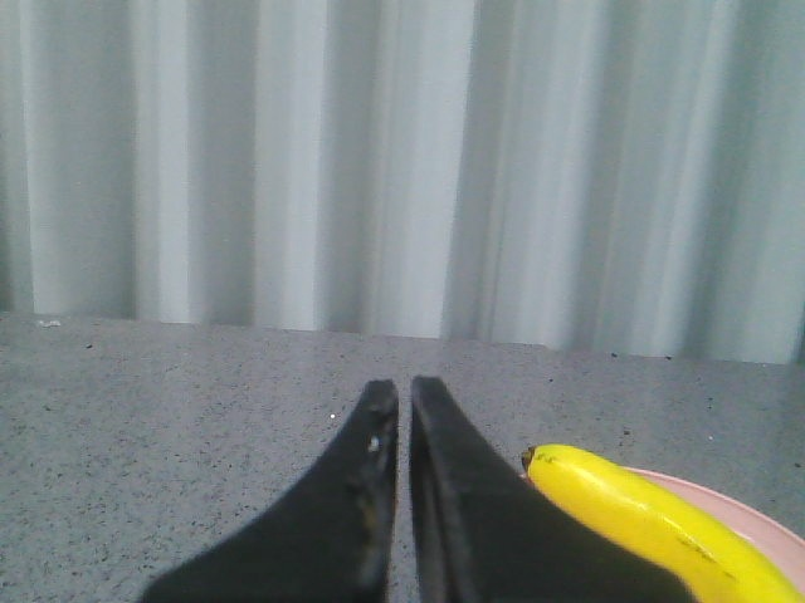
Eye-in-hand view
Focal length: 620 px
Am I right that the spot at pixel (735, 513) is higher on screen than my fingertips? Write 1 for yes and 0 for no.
0
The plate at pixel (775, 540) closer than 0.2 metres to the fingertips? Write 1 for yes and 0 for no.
0
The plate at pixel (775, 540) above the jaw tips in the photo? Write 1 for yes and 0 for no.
0
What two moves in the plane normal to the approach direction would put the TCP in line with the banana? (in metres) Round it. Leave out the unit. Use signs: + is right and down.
+0.13, +0.17
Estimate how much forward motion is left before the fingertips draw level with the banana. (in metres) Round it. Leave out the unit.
0.18
